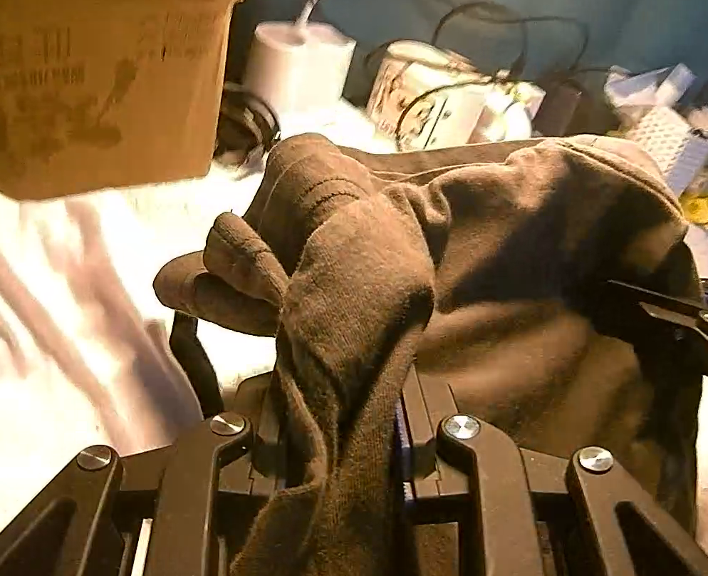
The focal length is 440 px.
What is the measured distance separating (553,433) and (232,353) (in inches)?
5.31

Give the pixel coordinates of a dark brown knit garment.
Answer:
(491,274)

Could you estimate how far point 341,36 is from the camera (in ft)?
1.045

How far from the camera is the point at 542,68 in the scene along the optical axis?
0.363m

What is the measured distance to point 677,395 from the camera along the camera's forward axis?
13.7cm

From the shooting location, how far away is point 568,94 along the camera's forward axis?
374mm

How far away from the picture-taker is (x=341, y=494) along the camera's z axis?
0.256 feet

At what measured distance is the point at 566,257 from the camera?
0.142 metres

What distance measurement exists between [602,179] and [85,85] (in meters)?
0.224

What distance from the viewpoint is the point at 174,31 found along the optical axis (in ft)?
0.547

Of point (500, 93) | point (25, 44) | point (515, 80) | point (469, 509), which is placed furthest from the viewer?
point (515, 80)

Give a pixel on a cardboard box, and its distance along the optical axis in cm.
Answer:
(14,80), 13.6 cm

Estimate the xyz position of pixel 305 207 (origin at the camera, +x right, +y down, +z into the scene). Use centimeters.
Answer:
(-1.3, -2.3, 12.1)

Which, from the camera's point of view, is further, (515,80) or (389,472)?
(515,80)

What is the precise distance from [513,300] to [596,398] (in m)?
0.049

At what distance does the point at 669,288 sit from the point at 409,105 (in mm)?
242

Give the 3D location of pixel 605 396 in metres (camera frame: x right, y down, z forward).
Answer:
(0.090, 0.042, 0.137)

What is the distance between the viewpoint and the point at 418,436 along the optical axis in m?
0.082

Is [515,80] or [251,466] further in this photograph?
[515,80]
